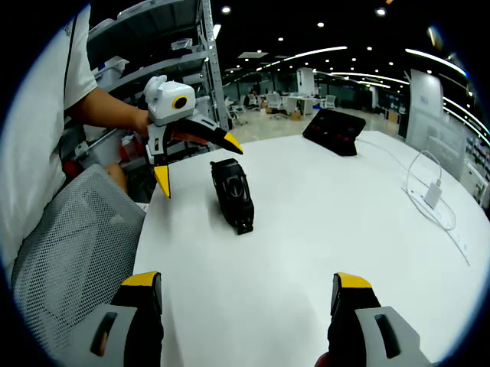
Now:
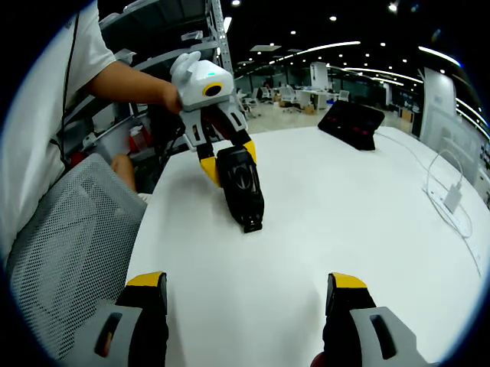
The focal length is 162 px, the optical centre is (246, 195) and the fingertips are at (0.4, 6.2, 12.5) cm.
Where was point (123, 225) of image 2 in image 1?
[124, 232]
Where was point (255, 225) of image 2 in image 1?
[247, 227]
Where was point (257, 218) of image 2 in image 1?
[248, 221]
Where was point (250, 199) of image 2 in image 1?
[242, 206]
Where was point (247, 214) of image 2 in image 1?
[240, 218]
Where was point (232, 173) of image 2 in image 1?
[226, 183]
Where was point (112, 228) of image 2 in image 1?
[114, 235]
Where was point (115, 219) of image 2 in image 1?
[116, 227]
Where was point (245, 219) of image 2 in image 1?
[238, 222]
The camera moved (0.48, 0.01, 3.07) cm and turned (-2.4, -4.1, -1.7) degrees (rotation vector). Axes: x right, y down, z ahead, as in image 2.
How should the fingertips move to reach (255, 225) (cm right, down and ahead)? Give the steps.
In image 1: (247, 227)
Lens distortion: small
Corrected for the turn = (247, 227) rotated by (2.4, 4.1, 1.7) degrees = (258, 220)
Shift in y = 220 − 225 = -5 px, too small to triangulate
Depth by eye ≈ 20.0 cm
Right of the camera = (x − centre x) × depth / focal length = (255 − 246) × 20.0 / 162 = 1.1 cm
Down from the camera = (y − centre y) × depth / focal length = (225 − 195) × 20.0 / 162 = 3.7 cm
From the fingertips = (right, down, depth) − fingertips = (1.1, 3.7, 20.0) − (0.4, 6.2, 12.5) = (0.7, -2.5, 7.5) cm
Would closing now pinch that exact spot? no
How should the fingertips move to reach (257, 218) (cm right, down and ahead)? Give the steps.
In image 1: (248, 221)
Lens distortion: small
Corrected for the turn = (248, 221) rotated by (2.4, 4.1, 1.7) degrees = (259, 214)
Shift in y = 214 − 218 = -4 px, too small to triangulate
Depth by eye ≈ 20.1 cm
Right of the camera = (x − centre x) × depth / focal length = (257 − 246) × 20.1 / 162 = 1.4 cm
Down from the camera = (y − centre y) × depth / focal length = (218 − 195) × 20.1 / 162 = 2.9 cm
From the fingertips = (right, down, depth) − fingertips = (1.4, 2.9, 20.1) − (0.4, 6.2, 12.5) = (1.0, -3.3, 7.6) cm
Would closing now pinch that exact spot? no
